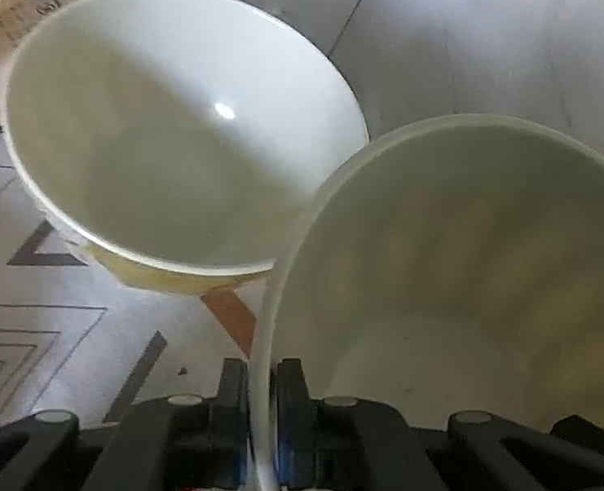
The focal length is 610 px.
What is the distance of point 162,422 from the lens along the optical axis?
92mm

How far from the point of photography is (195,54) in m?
0.278

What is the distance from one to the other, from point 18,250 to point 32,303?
26 millimetres

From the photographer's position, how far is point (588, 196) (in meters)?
0.168

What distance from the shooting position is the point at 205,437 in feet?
0.324

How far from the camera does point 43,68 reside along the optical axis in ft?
0.739

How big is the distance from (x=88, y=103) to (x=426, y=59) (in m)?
0.703

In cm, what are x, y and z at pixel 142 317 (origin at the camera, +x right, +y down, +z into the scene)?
(-6.8, 3.1, 25.2)

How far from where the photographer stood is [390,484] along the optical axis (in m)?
0.076

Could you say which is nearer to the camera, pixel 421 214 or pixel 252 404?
pixel 252 404

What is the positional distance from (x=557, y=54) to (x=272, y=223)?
609 mm

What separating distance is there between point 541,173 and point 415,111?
78.6 cm

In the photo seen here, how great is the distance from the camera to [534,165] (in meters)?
0.168

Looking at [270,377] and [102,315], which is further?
[102,315]

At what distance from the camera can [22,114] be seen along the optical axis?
20.9cm

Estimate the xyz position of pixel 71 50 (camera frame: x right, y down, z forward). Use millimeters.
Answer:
(-99, -84, 240)

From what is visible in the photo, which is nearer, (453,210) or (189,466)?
(189,466)

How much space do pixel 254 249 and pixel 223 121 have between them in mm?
67

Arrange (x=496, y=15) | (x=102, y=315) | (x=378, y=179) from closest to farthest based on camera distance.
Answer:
1. (x=378, y=179)
2. (x=102, y=315)
3. (x=496, y=15)

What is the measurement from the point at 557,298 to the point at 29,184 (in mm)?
177

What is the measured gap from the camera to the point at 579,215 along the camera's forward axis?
0.566ft

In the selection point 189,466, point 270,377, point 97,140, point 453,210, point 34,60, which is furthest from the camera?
point 97,140

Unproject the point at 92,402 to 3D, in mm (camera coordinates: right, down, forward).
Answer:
(-82, 62, 225)
